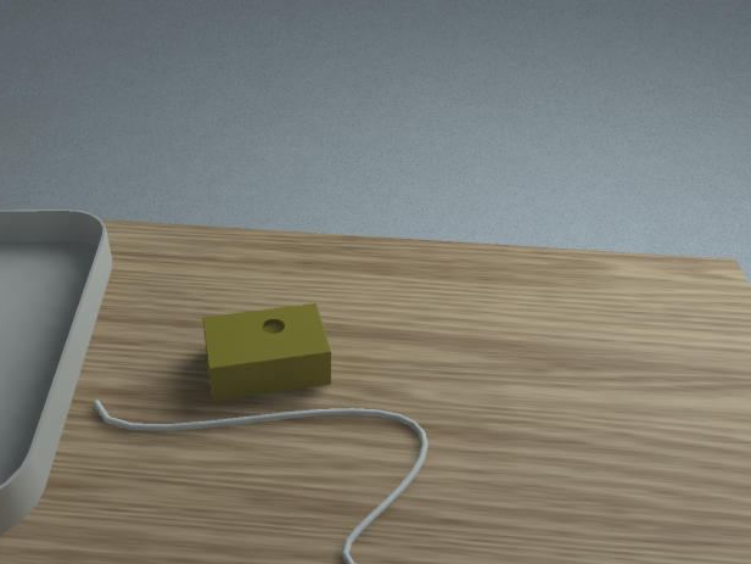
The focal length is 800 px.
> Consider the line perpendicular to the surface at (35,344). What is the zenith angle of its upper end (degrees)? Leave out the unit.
0
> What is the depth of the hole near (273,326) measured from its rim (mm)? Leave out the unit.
5
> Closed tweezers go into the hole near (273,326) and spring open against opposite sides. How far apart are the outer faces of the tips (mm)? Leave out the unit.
17
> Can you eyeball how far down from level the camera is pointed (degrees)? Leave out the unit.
37
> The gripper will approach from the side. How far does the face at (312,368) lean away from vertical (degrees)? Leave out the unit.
0
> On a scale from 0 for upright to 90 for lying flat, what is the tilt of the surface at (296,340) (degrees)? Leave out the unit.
90
